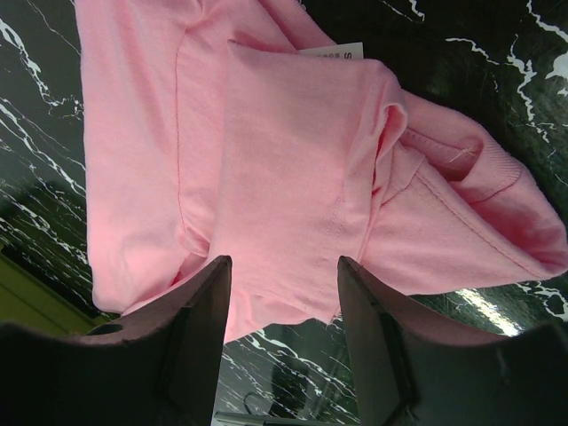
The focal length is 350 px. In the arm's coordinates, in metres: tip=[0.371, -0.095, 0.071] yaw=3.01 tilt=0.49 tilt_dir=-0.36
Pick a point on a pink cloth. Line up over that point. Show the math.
Pink cloth: pixel (263, 154)
Going straight down, the gripper lands at: (328, 194)
Gap right in the picture ~ -0.035 m
Gap up in the picture ~ 0.016 m
Picture right, in the arm's axes = (cos(yaw), sin(yaw)) = (cos(3.01), sin(3.01)) = (-0.991, 0.131)
Picture up, in the arm's axes = (-sin(yaw), cos(yaw)) = (-0.131, -0.991)
Move = gap right * picture right + gap up * picture up = -0.035 * (-0.991, 0.131) + 0.016 * (-0.131, -0.991) = (0.033, -0.020) m
Goal = tip + move = (0.371, -0.095) + (0.033, -0.020) = (0.404, -0.115) m
Length of the move = sqrt(0.033**2 + (-0.020)**2) = 0.039 m
Lined up before the move (within 0.02 m)? 0.039 >= 0.02, so no
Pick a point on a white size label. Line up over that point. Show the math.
White size label: pixel (351, 51)
Going straight down, the gripper lands at: (328, 194)
Gap right in the picture ~ 0.003 m
Gap up in the picture ~ 0.070 m
Picture right, in the arm's axes = (cos(yaw), sin(yaw)) = (cos(3.01), sin(3.01)) = (-0.991, 0.131)
Picture up, in the arm's axes = (-sin(yaw), cos(yaw)) = (-0.131, -0.991)
Move = gap right * picture right + gap up * picture up = 0.003 * (-0.991, 0.131) + 0.070 * (-0.131, -0.991) = (-0.012, -0.069) m
Goal = tip + move = (0.371, -0.095) + (-0.012, -0.069) = (0.359, -0.164) m
Length of the move = sqrt((-0.012)**2 + (-0.069)**2) = 0.070 m
Lined up before the move (within 0.02 m)? 0.070 >= 0.02, so no
